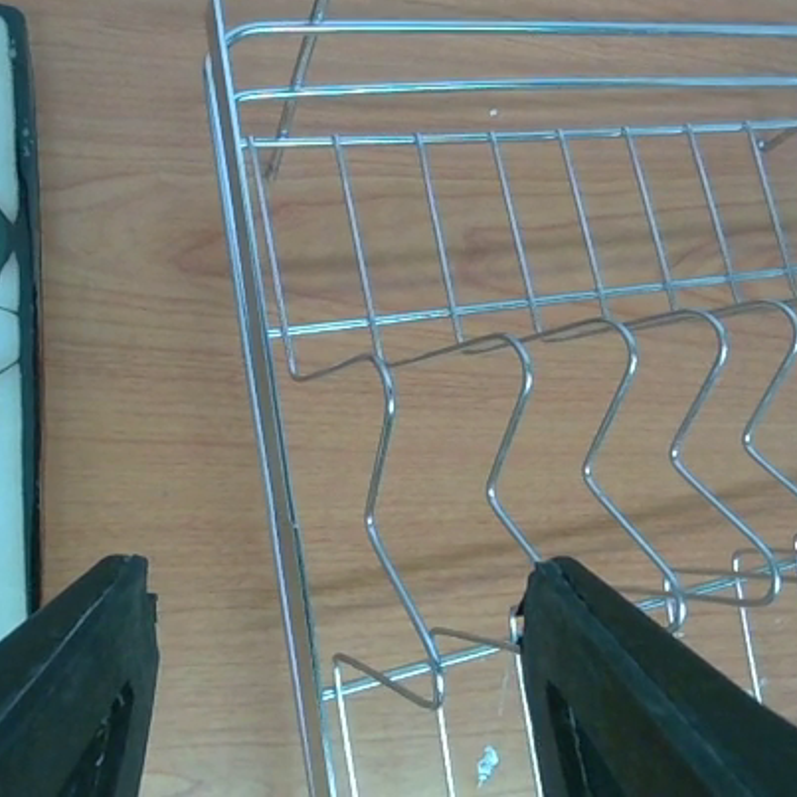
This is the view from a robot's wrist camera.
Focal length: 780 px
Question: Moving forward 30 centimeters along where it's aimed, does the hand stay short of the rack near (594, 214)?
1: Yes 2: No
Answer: 2

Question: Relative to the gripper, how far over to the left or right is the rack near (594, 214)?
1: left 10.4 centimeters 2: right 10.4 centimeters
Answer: 2

